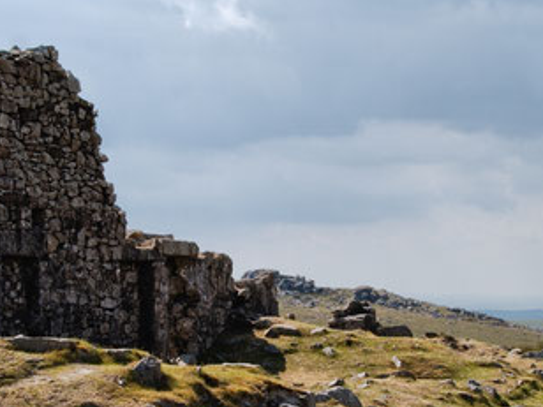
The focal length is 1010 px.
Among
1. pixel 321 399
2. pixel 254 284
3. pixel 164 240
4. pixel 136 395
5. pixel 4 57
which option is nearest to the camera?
pixel 136 395

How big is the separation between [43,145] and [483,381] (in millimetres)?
14424

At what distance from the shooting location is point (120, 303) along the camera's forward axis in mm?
30056

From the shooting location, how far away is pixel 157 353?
30671 millimetres

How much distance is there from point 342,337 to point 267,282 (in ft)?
23.4

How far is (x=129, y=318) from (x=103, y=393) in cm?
1396

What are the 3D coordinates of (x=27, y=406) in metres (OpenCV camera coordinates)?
(-3.93, 3.26, 16.00)

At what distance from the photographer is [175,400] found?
1730cm

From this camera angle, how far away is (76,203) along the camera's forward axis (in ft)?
93.0

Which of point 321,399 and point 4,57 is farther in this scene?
point 4,57

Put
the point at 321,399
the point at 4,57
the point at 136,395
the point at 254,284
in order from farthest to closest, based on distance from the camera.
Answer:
the point at 254,284 > the point at 4,57 > the point at 321,399 > the point at 136,395

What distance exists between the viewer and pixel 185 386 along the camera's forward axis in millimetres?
18253

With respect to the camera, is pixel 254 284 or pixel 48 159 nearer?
pixel 48 159

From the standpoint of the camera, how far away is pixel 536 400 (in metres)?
28.7

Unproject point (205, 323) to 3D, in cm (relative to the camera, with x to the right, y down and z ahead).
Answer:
(-225, 407, 3421)

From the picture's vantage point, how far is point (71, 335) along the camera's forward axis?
90.9ft

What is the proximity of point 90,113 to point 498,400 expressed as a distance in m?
13.9

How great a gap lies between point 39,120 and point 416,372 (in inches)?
522

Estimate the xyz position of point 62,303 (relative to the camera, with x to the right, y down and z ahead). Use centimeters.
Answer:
(-573, 275, 2749)

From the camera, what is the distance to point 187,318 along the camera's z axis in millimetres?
32923

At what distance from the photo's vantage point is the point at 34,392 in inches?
651

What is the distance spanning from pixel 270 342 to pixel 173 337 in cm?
339

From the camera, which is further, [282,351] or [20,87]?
[282,351]
